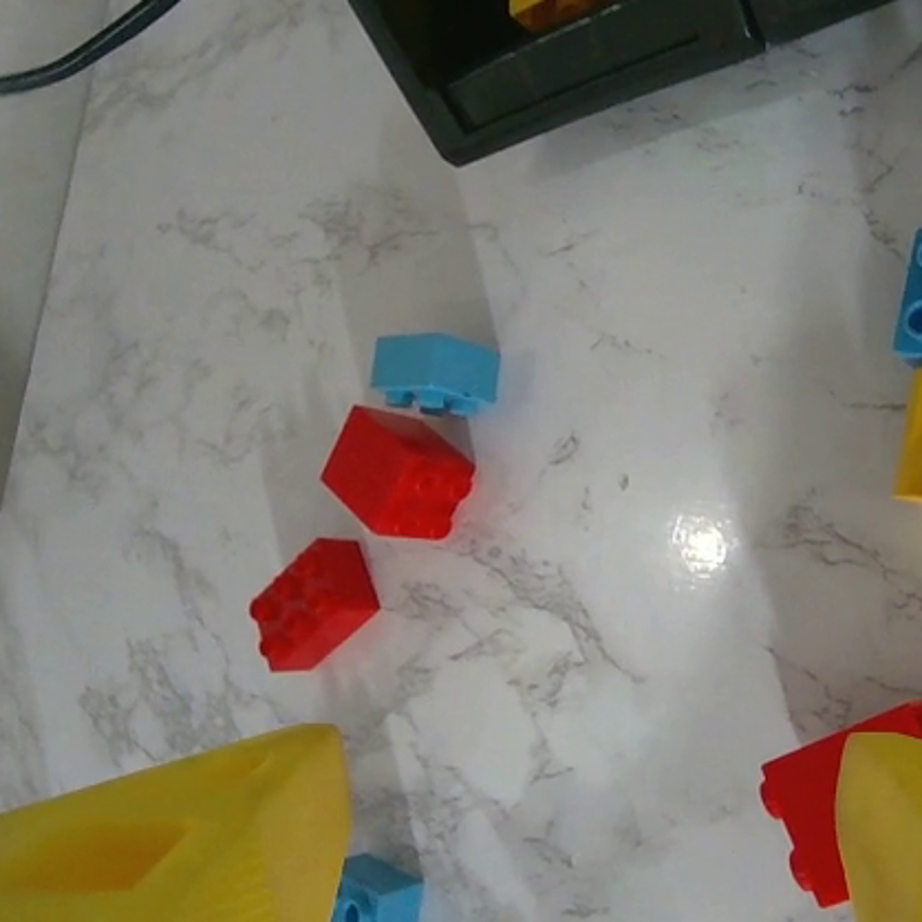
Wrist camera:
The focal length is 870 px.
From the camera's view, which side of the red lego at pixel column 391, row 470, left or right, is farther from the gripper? left
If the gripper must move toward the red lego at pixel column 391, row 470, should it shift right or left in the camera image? left
